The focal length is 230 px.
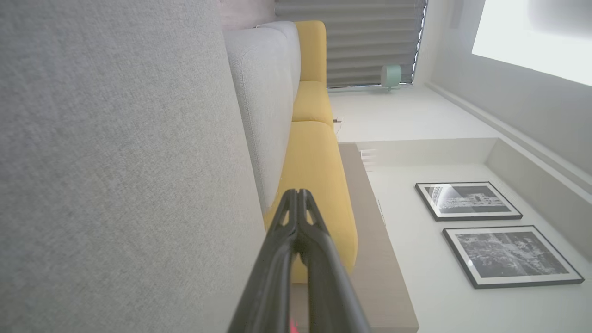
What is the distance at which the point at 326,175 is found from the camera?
1.12 meters

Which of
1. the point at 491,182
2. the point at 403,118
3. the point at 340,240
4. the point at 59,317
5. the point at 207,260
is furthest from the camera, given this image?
the point at 403,118

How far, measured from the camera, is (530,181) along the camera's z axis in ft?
5.42

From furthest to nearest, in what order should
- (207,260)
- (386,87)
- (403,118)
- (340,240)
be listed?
(386,87) > (403,118) > (340,240) > (207,260)

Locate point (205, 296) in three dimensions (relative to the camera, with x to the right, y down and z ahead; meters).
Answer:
(-0.101, 0.135, 0.250)

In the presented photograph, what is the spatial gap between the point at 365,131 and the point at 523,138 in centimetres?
134.2

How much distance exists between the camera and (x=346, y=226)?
882mm

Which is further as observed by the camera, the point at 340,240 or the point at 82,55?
the point at 340,240

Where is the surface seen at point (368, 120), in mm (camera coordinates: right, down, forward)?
(800, -616, 2486)

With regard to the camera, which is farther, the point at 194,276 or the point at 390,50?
the point at 390,50

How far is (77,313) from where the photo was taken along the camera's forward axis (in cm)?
12.1

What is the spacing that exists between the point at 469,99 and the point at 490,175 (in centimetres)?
121.9

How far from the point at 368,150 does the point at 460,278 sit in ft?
4.03

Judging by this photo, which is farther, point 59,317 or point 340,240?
point 340,240

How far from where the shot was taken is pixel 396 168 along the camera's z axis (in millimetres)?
2179

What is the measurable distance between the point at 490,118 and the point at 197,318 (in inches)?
118.29

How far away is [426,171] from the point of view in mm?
2115

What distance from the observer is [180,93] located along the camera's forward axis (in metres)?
0.21

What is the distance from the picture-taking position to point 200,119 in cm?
24.7

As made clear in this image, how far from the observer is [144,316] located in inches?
6.60

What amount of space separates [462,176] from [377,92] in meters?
1.85

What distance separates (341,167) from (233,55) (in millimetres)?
862

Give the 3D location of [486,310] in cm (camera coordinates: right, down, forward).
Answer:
(95.6, 67.3, 108.0)
